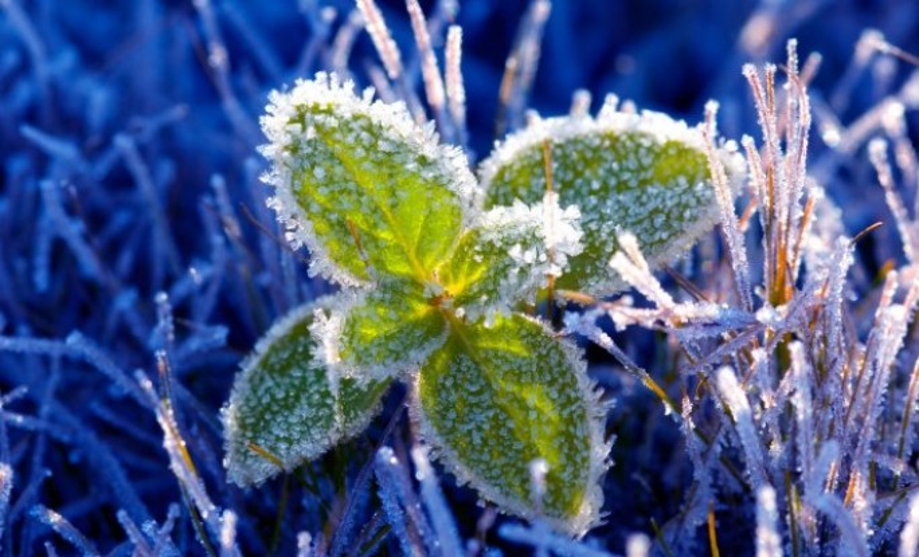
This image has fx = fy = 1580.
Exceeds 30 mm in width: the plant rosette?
Yep.
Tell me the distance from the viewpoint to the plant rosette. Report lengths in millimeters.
It's 151 mm away.
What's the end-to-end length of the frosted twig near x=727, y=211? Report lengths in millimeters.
close to 20 mm
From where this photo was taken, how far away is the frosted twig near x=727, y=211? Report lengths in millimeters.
The camera is 149 mm from the frosted twig near x=727, y=211.
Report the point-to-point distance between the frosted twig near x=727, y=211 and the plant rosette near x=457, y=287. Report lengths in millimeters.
Estimated: 27 mm.
